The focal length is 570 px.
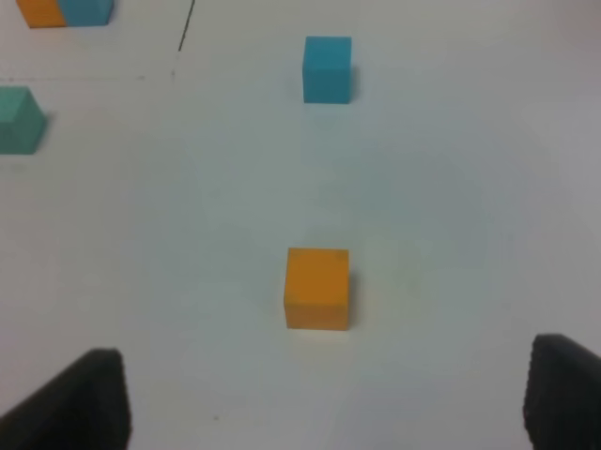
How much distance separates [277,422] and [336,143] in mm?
235

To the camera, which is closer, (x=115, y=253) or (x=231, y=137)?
(x=115, y=253)

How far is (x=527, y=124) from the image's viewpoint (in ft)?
1.602

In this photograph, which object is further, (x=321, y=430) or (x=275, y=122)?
(x=275, y=122)

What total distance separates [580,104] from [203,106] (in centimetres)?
32.9

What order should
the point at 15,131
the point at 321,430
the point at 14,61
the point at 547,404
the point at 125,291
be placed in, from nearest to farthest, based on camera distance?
1. the point at 547,404
2. the point at 321,430
3. the point at 125,291
4. the point at 15,131
5. the point at 14,61

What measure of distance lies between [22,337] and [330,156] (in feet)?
0.863

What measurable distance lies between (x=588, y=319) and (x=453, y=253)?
9.6 centimetres

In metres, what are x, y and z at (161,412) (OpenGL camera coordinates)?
(-0.087, -0.114, -0.353)

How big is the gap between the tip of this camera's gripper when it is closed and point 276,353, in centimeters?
25.9

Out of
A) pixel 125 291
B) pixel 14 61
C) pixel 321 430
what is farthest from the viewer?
pixel 14 61

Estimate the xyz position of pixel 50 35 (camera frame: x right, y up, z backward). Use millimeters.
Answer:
(-252, 191, -577)

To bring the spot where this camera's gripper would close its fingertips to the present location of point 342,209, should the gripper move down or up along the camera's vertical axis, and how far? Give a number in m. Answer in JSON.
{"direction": "up", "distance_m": 0.042}

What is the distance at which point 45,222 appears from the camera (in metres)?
0.440

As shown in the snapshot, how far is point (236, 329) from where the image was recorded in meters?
0.384

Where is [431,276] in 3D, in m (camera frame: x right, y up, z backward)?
(0.091, -0.035, -0.404)

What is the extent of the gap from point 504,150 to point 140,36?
0.364m

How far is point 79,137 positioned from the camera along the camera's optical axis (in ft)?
1.616

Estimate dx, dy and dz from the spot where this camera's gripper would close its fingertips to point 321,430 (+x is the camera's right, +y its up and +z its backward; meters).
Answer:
(0.009, -0.093, -0.224)

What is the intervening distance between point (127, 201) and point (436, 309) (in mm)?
248

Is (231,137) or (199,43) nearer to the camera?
(231,137)

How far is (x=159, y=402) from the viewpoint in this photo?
35.6 cm

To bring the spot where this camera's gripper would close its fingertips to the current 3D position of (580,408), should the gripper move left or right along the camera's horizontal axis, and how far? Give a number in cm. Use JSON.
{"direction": "right", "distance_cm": 4.5}

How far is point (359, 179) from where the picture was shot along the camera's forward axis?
1.502 feet

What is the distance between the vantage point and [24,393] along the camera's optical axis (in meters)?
0.362

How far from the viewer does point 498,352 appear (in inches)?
14.55

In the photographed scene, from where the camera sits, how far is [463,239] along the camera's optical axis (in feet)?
1.383
